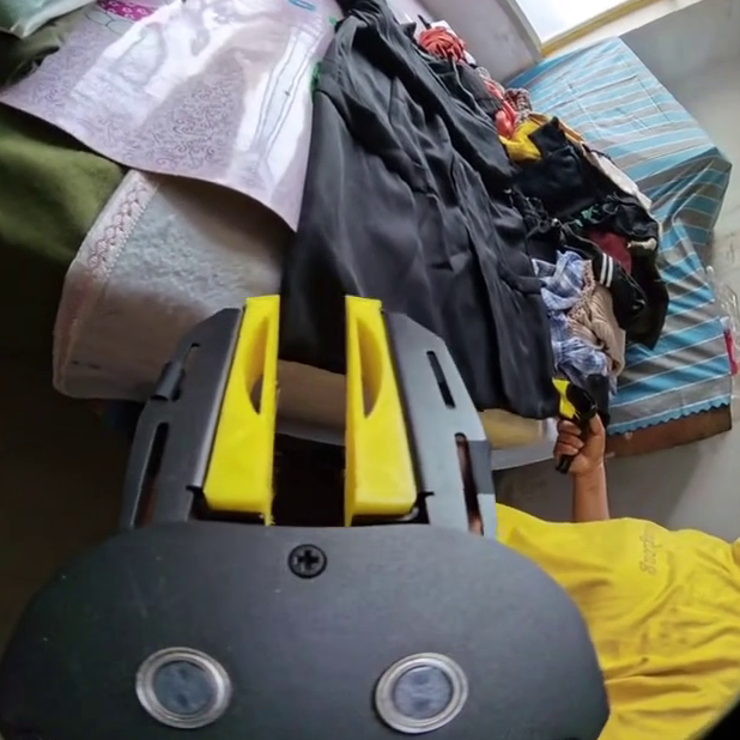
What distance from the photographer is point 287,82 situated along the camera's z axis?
246 millimetres

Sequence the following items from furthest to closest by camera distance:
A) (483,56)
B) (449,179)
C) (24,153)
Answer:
1. (483,56)
2. (449,179)
3. (24,153)

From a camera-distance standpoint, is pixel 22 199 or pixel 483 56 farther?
pixel 483 56

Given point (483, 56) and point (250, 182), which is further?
point (483, 56)

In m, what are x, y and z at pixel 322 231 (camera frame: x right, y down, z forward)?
(-0.033, -0.102, 0.233)

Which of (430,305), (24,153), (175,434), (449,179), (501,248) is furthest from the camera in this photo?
(501,248)

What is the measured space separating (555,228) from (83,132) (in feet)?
4.056

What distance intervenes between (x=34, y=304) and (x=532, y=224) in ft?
4.026

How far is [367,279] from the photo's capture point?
0.293 meters

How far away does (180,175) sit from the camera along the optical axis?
6.47 inches

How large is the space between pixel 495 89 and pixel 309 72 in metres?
1.548

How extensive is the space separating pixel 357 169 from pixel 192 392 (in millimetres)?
329

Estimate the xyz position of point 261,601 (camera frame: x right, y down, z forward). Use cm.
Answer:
(-1.5, 3.8, 4.7)

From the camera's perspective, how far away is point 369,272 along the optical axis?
29.8cm

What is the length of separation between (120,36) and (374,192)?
0.299 meters

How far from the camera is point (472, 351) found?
43.1cm

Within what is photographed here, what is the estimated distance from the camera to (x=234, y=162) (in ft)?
0.612

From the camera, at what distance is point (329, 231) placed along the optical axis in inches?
9.38

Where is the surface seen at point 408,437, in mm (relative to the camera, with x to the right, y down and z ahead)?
(10, 16, 83)

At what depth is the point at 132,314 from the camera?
165 millimetres

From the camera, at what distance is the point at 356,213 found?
0.299m

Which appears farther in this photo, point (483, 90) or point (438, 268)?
point (483, 90)

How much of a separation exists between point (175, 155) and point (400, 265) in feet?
0.764
